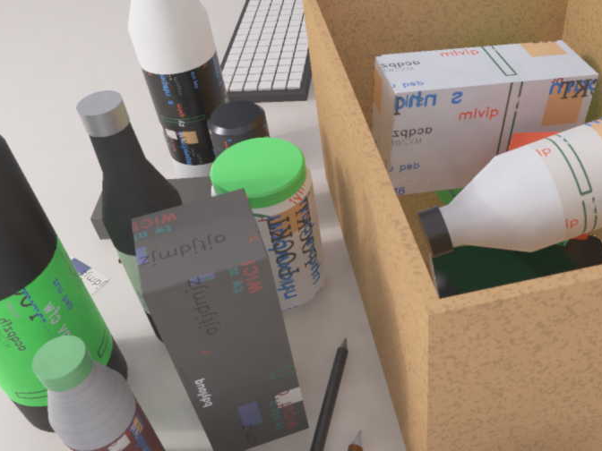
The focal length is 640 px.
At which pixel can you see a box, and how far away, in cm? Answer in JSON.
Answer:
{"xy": [471, 107], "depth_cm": 46.4}

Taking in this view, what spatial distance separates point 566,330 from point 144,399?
353 mm

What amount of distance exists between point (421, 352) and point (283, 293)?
25.0 cm

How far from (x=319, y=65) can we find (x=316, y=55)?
0.038 ft

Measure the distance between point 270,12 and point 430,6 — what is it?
1.497ft

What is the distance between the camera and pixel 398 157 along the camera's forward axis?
483 millimetres

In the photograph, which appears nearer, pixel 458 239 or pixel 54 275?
pixel 458 239

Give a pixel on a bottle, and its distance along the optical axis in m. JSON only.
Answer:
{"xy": [90, 401], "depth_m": 0.385}

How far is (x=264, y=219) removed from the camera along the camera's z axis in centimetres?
50.0

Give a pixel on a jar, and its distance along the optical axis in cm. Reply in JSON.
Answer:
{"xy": [279, 211], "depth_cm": 49.9}

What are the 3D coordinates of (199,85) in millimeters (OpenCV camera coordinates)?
(-99, -136, 631)

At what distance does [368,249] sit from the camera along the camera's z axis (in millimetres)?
454

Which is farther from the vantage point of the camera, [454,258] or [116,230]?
[454,258]

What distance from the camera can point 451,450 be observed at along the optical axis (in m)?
0.375

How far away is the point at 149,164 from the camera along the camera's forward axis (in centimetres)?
47.2

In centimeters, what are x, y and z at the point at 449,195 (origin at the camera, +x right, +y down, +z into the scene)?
(13.8, -2.8, 59.2)

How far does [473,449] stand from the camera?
1.243 ft

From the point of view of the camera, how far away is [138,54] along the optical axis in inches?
24.38

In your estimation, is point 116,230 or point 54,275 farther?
point 116,230

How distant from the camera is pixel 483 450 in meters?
0.382
